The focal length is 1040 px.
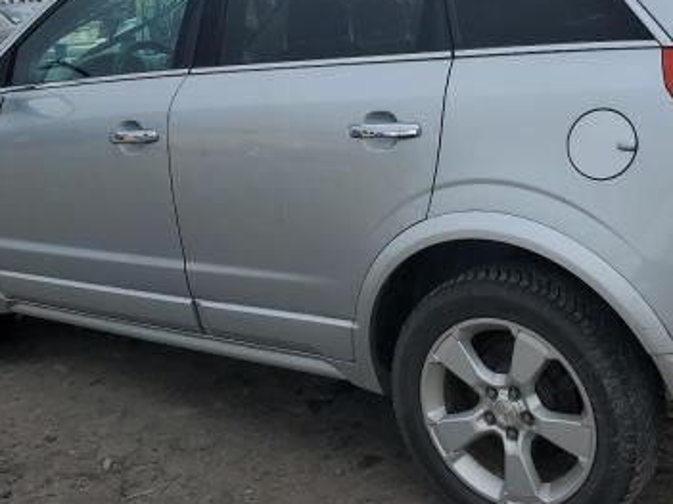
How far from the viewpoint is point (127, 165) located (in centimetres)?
362

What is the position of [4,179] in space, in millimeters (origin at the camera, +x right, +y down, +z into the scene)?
(-1277, -283, 4112)

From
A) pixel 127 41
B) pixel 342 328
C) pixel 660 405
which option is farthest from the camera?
pixel 127 41

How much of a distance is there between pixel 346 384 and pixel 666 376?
6.06ft

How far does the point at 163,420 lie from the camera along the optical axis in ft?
13.0

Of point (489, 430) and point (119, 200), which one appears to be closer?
point (489, 430)

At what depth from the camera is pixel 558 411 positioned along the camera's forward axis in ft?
9.21

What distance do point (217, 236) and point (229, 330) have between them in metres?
0.34

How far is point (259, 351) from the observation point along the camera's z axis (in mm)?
3481

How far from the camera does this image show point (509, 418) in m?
2.83

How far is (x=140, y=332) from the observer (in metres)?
3.89

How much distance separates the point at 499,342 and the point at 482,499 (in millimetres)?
452

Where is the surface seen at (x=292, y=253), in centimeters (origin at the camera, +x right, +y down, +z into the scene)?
(-13, 1, 322)

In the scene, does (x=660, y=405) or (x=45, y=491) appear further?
(x=45, y=491)

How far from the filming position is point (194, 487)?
3422 mm

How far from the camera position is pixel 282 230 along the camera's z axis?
10.5 ft

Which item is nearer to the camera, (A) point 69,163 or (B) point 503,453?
(B) point 503,453

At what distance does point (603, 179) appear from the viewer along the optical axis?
97.9 inches

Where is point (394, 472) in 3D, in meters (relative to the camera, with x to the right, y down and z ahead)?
(0.19, 0.72, 3.42)

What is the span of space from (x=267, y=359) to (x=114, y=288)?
28.6 inches

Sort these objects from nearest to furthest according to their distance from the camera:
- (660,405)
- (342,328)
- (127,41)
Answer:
(660,405), (342,328), (127,41)

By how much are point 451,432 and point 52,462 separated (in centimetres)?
151

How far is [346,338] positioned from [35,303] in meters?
1.65
